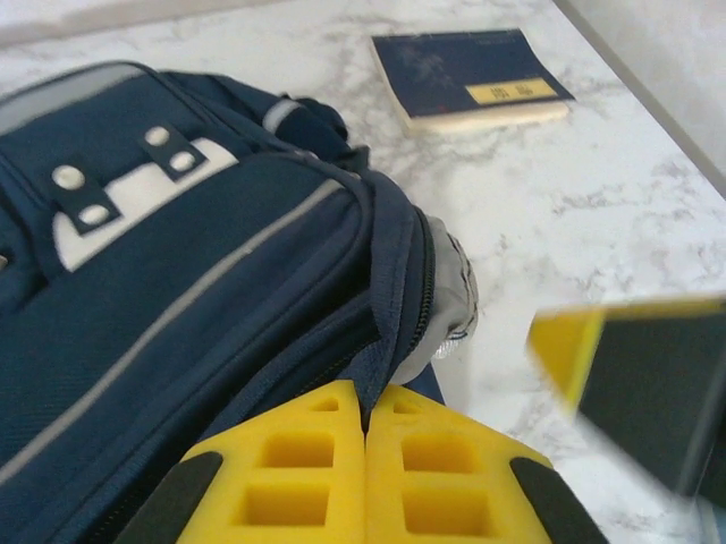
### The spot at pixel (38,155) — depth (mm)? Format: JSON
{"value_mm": 283}

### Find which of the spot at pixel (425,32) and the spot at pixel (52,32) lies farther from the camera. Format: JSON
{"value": "spot at pixel (425,32)"}

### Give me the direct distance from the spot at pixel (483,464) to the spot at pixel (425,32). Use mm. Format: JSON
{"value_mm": 530}

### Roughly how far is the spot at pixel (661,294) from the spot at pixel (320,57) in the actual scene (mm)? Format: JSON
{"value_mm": 403}

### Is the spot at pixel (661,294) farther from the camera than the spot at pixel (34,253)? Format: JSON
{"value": true}

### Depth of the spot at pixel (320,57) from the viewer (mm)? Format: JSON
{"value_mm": 455}

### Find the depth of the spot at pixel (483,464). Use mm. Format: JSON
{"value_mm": 62}

